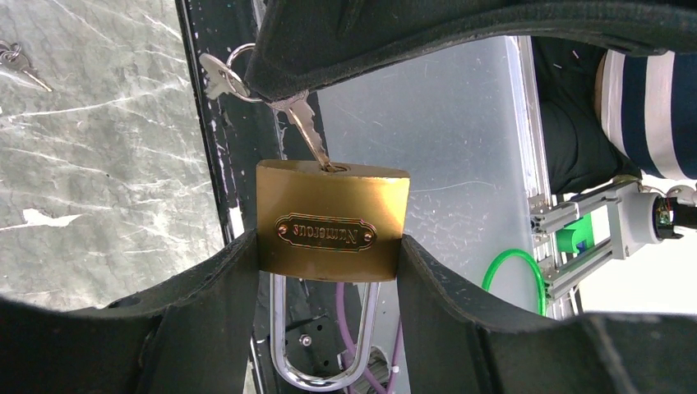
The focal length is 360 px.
Input: If the clamped rectangular brass padlock at pixel (332, 213) were pushed sideways until it fit snugly against the key at pixel (18, 63), which way would it travel in the photo, right or left?
Output: Left.
Input: If the clamped rectangular brass padlock at pixel (332, 213) were perfectly sharp in this shot, would any blur on the key at pixel (18, 63) come from it being in front of the focus or behind the focus?
Output: Behind the focus.
Input: From the camera's angle, does the key at pixel (18, 63) head right if it's pushed away from the clamped rectangular brass padlock at pixel (332, 213)?
Output: No.
Input: If this were one lens of a stereo pair, which would show the smaller disparity between left and right images: the key at pixel (18, 63) or the clamped rectangular brass padlock at pixel (332, 213)?
Output: The key.
